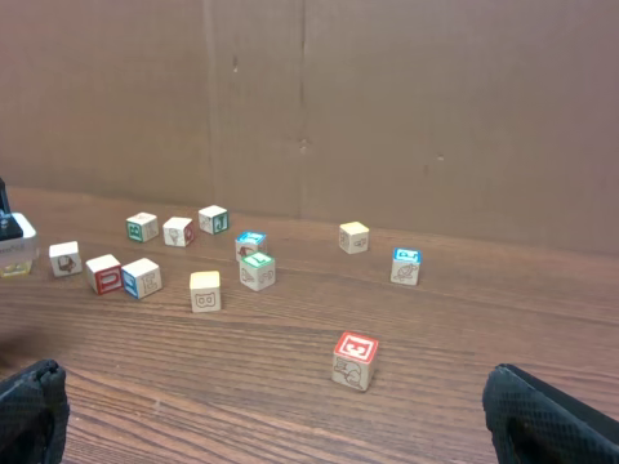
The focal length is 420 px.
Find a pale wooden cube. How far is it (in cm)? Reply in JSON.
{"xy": [356, 348], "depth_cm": 33.5}
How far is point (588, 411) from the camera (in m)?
0.070
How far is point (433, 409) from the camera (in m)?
0.318
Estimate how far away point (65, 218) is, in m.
0.654
